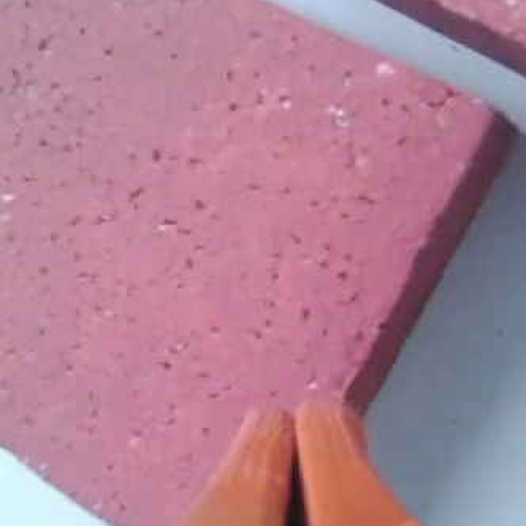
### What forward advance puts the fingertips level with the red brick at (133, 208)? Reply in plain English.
Still 5.6 cm.

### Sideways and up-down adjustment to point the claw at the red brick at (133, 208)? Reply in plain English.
Roughly 3.4 cm to the left and 2.4 cm up.

